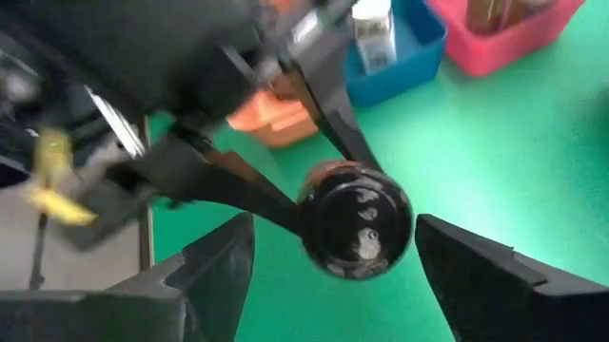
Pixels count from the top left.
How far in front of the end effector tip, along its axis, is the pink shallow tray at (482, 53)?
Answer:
26.3 centimetres
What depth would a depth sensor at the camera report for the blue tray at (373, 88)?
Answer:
37.8 centimetres
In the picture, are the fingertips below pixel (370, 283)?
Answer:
no
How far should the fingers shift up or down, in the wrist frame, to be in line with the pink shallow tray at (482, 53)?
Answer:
up: 6.1 centimetres
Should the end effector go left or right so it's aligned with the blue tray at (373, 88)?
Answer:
right
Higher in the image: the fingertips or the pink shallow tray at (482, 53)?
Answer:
the pink shallow tray at (482, 53)
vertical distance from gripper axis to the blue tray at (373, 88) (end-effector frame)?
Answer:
up: 2.0 centimetres
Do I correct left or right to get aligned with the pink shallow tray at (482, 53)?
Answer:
right
